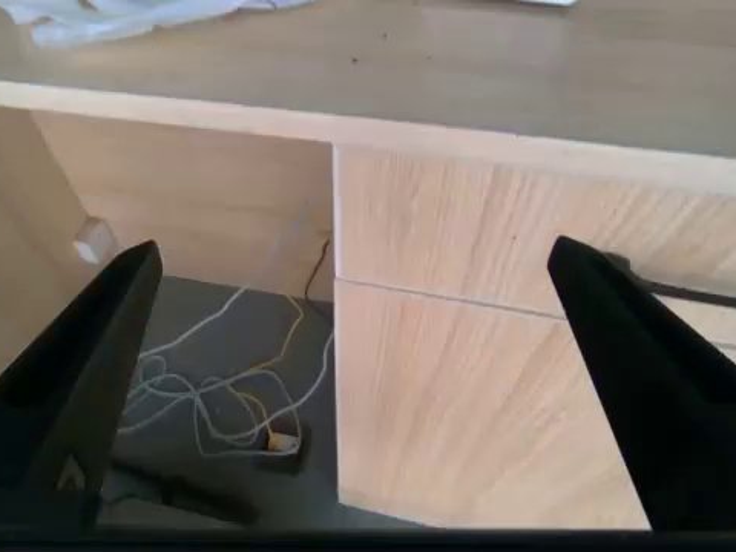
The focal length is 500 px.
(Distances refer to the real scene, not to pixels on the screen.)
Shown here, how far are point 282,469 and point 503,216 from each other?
104.0 centimetres

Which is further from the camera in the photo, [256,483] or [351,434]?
[256,483]

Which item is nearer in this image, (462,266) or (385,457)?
(462,266)

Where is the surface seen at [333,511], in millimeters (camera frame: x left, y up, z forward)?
(80, -529, 1124)

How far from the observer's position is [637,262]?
30.5cm

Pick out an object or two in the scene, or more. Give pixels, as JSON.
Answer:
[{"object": "bag", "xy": [124, 16]}]

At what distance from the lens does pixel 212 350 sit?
131.9cm

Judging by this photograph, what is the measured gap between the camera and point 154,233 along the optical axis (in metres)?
1.277

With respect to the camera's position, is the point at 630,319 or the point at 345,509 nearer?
the point at 630,319

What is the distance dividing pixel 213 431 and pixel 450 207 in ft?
3.597

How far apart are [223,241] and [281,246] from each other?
15.6 cm

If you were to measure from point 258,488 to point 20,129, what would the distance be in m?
0.945

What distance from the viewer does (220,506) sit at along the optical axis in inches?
44.09

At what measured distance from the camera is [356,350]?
44.6cm

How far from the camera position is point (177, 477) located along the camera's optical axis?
1.150m

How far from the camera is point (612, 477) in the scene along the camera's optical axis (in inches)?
23.91

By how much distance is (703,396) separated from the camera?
84 mm

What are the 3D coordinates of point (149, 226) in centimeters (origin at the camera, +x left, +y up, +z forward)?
(56.4, 12.7, 125.6)
